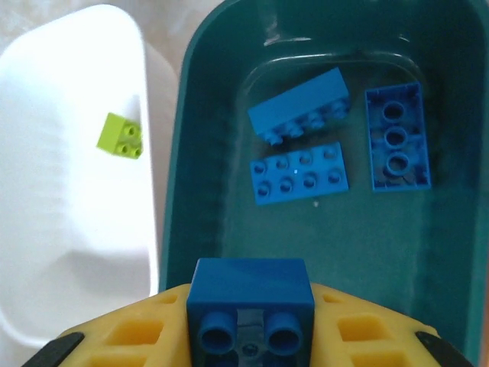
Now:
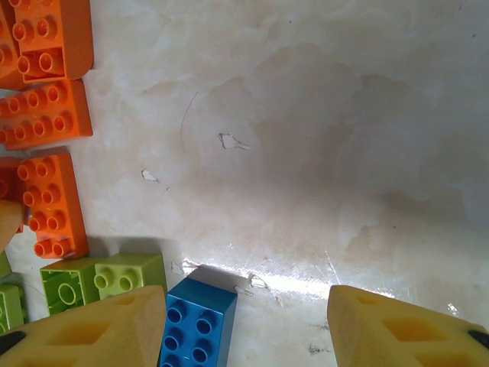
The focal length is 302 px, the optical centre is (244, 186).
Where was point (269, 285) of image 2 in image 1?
out of view
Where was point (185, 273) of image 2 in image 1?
out of view
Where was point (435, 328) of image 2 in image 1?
on the gripper
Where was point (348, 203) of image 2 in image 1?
out of view
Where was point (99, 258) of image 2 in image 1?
out of view
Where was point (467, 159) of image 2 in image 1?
out of view
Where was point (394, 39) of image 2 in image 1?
out of view
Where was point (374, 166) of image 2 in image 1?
out of view
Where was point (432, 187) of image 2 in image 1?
out of view
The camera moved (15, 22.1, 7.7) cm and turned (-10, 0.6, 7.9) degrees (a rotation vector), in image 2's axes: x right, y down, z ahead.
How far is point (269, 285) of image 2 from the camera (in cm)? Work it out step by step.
In image 1: out of view, so can't triangulate
Depth ≈ 15.2 cm
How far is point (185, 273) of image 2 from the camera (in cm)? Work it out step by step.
In image 1: out of view, so can't triangulate
Depth ≈ 16.7 cm
